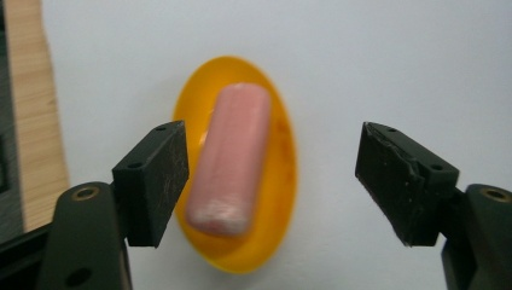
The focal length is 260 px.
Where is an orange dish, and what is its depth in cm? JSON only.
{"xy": [281, 181], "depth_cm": 15.6}
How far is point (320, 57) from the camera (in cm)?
24.9
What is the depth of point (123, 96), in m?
0.21
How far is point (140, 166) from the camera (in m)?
0.07
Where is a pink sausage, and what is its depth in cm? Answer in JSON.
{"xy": [233, 158], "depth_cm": 12.1}
